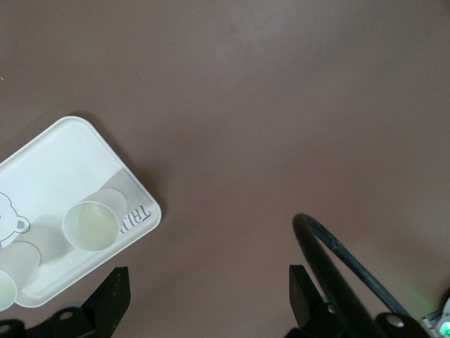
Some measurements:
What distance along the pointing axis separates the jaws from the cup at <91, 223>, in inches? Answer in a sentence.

Along the gripper's pointing direction, the cup at <91, 223> lies ahead of the fingertips by 10 inches.

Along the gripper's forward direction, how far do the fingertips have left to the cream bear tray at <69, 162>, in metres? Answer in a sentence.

Projected onto the approach axis, the distance from the fingertips to the cream bear tray at <69, 162> comes to 0.26 metres.

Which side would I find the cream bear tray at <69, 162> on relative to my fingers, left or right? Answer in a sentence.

To line up with the cream bear tray at <69, 162>, the gripper must shift left.

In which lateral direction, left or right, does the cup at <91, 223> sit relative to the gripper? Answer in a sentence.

Relative to the end effector, the cup at <91, 223> falls on the left.

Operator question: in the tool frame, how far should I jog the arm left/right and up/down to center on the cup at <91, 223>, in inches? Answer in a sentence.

In the gripper's own frame, pointing the fingers straight at the cup at <91, 223> calls for a shift of 8 inches to the left and 2 inches down.

